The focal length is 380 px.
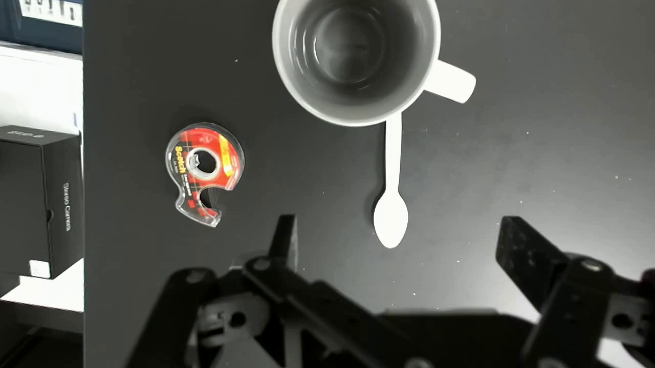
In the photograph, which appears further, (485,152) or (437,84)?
(485,152)

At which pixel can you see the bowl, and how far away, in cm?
[390, 221], 35.5 cm

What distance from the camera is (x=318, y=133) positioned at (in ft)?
1.091

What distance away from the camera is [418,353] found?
73mm

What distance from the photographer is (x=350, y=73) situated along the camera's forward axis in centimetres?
30.7

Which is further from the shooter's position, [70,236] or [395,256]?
[70,236]

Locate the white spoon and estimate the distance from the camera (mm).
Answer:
[391, 181], 342 mm

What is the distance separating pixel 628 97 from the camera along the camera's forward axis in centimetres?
31.6

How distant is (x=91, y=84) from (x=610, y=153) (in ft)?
1.496

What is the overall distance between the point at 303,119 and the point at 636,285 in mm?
260

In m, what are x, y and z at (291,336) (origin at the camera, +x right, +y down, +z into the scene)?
(-0.010, 0.039, 0.096)

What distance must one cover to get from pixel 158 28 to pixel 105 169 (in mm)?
139

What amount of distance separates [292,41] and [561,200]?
28.8 cm

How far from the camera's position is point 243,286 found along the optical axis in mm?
112

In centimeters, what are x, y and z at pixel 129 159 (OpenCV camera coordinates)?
(-18.3, -2.4, 34.5)

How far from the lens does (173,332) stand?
87 millimetres

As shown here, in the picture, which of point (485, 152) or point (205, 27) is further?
point (485, 152)

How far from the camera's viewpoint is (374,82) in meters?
0.295

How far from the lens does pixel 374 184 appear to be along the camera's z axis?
34.8cm
